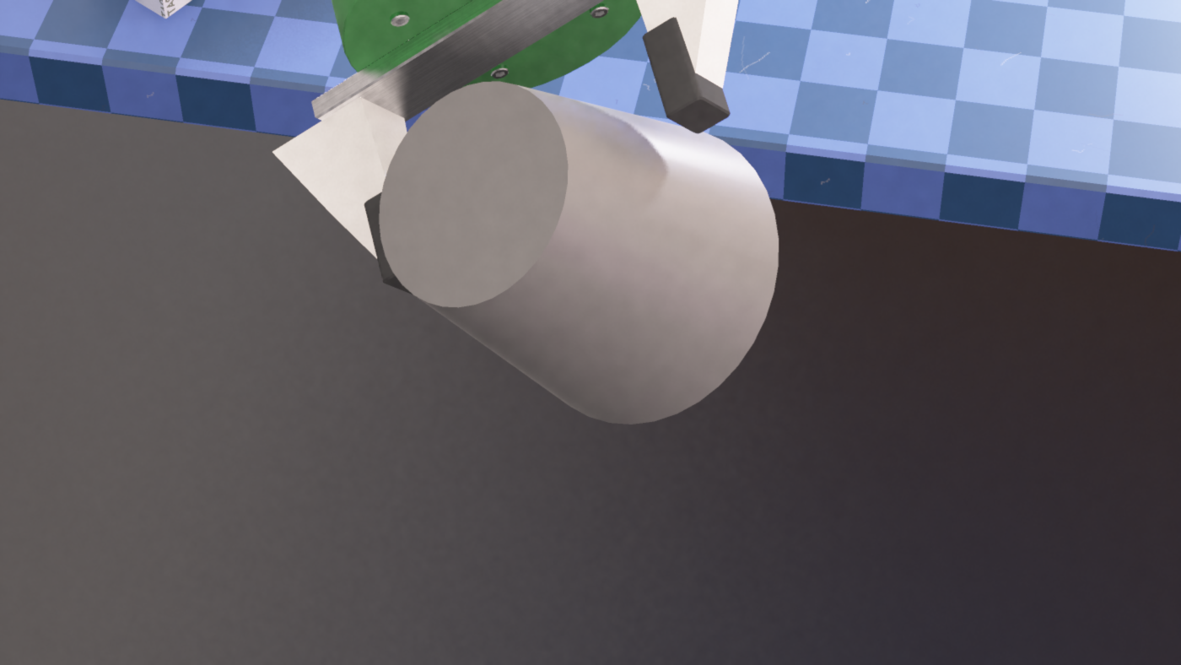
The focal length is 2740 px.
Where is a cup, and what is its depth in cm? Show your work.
Location: (584, 245)
Opposite edges: (380, 207), (768, 305)
Size in pixels = sqrt((768 - 380)**2 + (305 - 207)**2) = 400 px
Physical size ~ 10.2 cm
Distance from the camera = focal length * physical size / size in pixels = 2740 * 10.2 / 400 = 69.9 cm
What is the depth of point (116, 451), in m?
2.085
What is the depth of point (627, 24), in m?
0.739
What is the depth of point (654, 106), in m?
1.051
